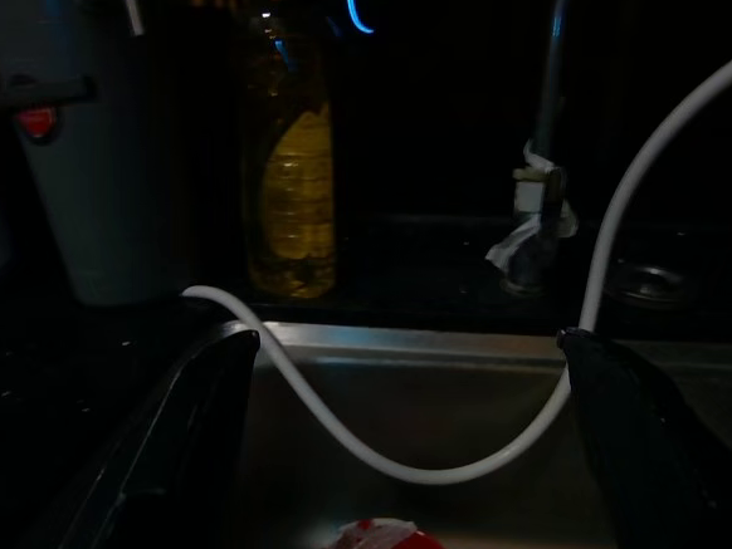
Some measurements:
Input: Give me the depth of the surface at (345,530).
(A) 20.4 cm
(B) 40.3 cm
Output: B
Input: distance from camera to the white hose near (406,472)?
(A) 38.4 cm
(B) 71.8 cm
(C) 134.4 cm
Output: A
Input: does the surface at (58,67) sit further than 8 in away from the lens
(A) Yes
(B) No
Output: A
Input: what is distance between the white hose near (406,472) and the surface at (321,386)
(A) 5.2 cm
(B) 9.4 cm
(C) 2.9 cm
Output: B
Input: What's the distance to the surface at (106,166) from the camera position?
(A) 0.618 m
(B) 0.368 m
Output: B
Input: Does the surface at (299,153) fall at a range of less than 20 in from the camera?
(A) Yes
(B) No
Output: A
